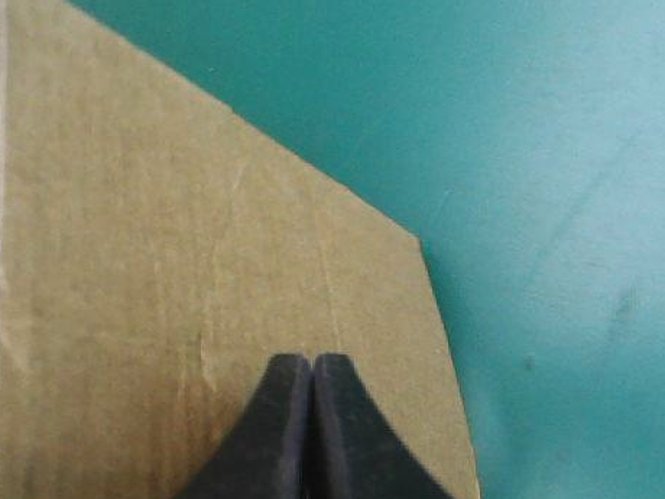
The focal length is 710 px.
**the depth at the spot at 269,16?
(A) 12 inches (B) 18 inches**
A

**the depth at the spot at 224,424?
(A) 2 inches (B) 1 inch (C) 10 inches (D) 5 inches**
D

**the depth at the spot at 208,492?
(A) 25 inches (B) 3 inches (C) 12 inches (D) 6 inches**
B

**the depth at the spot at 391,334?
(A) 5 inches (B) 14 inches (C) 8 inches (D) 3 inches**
C

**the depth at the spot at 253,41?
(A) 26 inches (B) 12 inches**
B

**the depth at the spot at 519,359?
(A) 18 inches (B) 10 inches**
B

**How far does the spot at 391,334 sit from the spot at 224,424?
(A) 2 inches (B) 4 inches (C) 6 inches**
B

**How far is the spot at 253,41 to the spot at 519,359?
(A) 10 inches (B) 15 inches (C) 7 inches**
C

